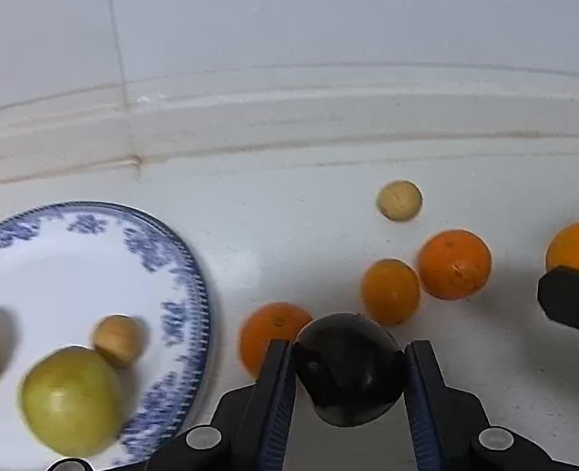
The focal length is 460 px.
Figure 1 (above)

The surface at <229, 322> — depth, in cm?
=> The camera is 24.1 centimeters from the surface at <229, 322>.
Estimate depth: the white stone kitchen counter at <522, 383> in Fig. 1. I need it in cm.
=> Approximately 20.6 centimeters.
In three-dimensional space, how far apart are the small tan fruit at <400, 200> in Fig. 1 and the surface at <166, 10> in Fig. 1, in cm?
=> Around 20.7 centimeters, point to point.
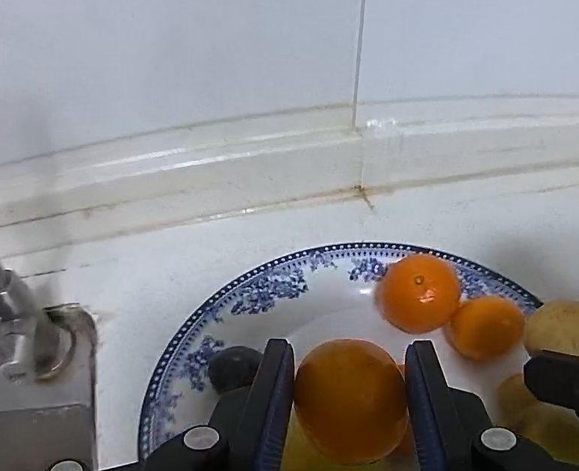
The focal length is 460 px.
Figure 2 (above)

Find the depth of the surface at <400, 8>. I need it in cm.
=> That's 25.0 centimeters.
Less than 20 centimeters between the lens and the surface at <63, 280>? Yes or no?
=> no
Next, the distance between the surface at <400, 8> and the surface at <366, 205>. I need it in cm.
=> About 13.3 centimeters.
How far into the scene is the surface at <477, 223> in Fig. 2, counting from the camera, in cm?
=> I'd say 29.4 centimeters.
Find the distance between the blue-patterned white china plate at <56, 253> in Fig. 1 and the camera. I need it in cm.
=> It's roughly 27.3 centimeters from the lens.
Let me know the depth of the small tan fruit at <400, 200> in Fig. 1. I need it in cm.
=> About 28.2 centimeters from the camera.
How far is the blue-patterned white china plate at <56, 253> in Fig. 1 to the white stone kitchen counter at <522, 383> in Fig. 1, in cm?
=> Around 28.7 centimeters.
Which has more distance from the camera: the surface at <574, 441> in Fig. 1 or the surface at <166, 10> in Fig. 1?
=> The surface at <166, 10> in Fig. 1 sits farther back.
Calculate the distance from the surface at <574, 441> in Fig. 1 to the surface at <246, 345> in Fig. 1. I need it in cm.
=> About 16.8 centimeters, straight-line.
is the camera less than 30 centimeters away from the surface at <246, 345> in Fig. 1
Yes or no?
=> yes
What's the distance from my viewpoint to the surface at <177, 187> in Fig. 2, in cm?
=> The camera is 28.4 centimeters from the surface at <177, 187> in Fig. 2.
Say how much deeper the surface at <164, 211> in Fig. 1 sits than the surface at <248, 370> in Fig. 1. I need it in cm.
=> Approximately 10.3 centimeters.
